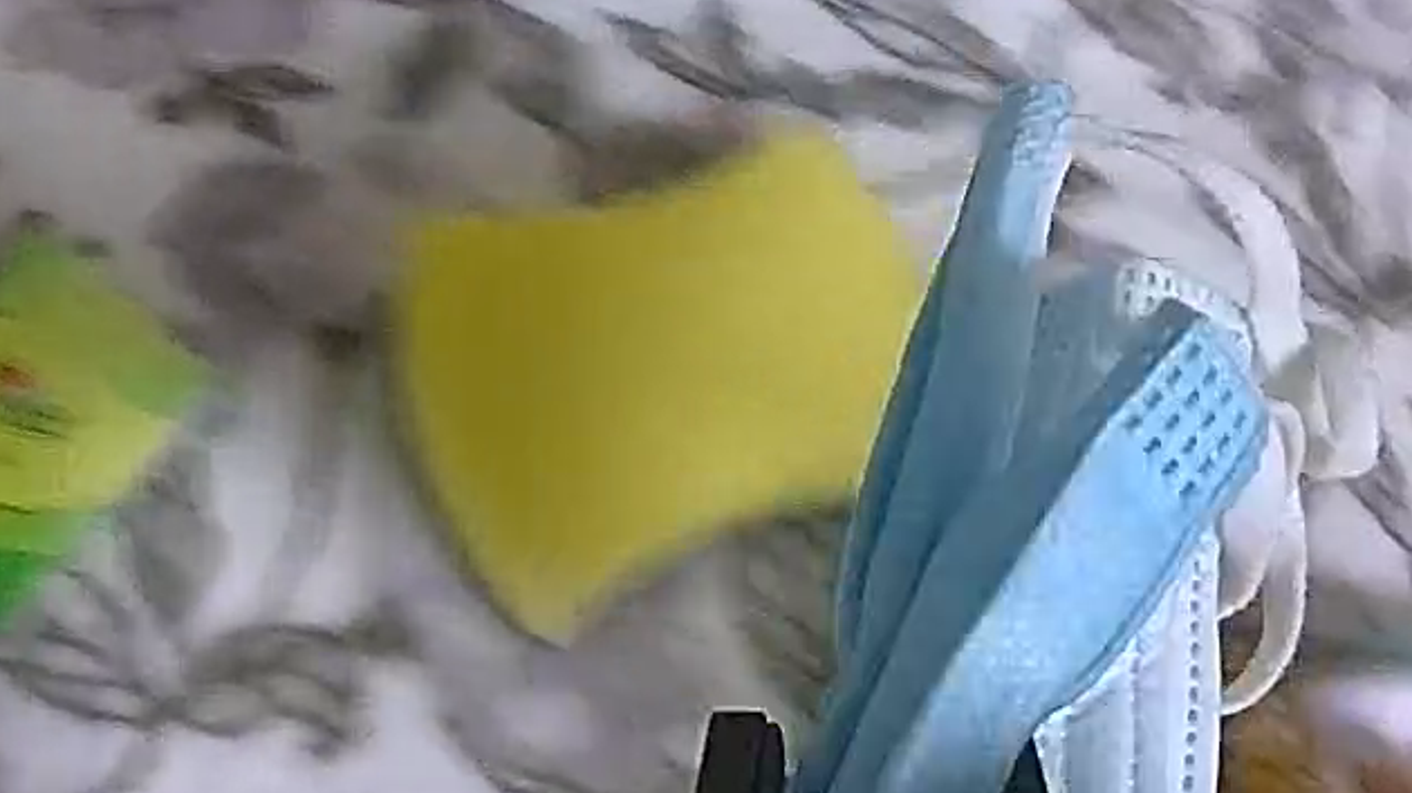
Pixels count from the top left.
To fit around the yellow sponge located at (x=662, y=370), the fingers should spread 2.5 inches.
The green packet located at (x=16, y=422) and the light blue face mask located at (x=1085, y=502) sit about 7.4 inches from each other.
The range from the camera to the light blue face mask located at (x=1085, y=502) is 3.9 inches.
